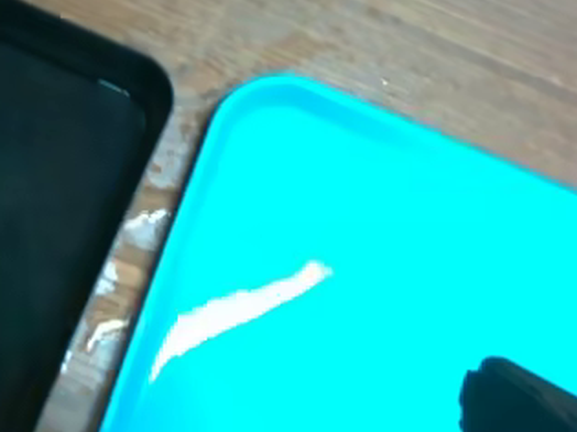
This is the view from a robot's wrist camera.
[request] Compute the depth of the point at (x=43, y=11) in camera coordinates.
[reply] around 29.0 cm
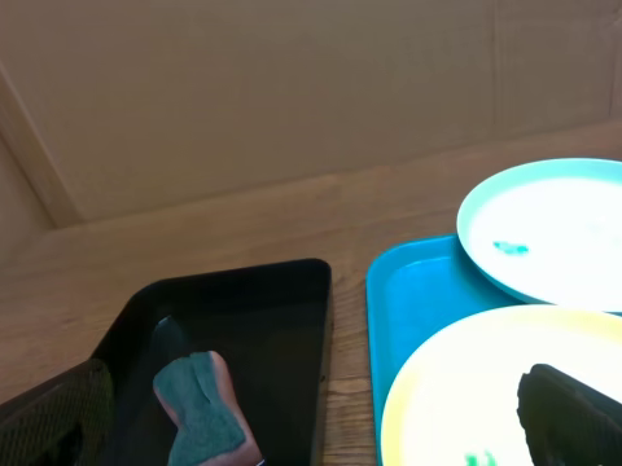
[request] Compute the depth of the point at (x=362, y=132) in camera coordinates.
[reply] around 59.5 cm
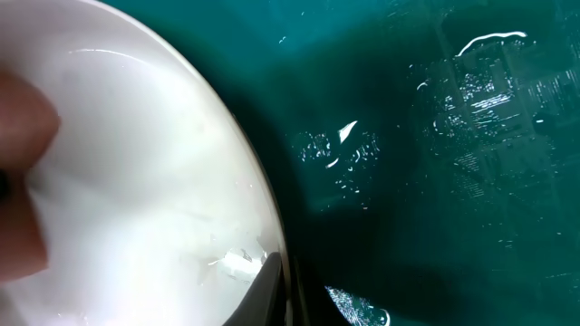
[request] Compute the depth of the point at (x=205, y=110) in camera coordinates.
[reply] around 10.0 cm
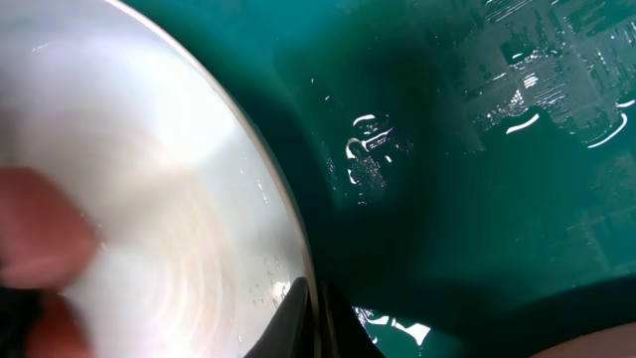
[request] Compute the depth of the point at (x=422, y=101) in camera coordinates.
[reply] around 8.2 cm
